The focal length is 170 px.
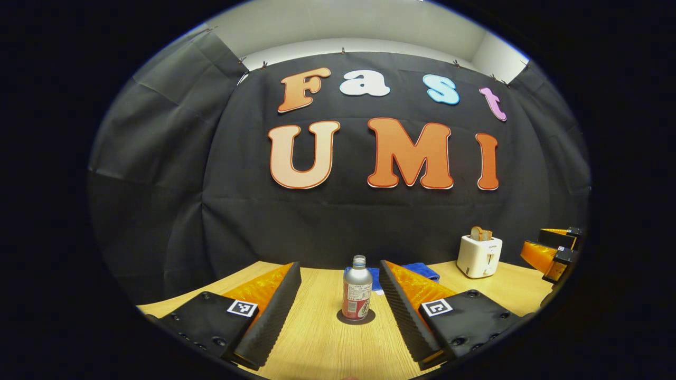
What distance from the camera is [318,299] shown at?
357 mm

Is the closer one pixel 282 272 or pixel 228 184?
pixel 282 272

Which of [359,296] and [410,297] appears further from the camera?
[359,296]

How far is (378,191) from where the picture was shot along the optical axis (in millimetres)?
558

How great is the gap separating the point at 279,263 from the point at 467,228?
29.96 inches

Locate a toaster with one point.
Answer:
[479,256]

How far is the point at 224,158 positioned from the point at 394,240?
772 millimetres

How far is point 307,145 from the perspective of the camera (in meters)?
0.578

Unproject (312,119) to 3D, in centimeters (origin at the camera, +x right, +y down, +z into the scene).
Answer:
(-9.3, -31.9, 58.1)

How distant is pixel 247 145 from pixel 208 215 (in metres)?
0.378

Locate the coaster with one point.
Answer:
(364, 321)

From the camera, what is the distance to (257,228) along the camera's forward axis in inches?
22.60

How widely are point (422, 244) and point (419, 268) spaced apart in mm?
107

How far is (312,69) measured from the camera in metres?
0.604

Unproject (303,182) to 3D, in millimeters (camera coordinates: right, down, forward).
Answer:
(-117, -41, 571)

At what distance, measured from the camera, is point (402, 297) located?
0.078m

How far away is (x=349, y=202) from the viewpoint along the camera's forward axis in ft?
1.851

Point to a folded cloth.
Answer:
[420, 271]

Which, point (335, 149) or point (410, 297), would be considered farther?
point (335, 149)

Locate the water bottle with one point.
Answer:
(357, 288)

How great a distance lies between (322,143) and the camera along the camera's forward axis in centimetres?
57.2
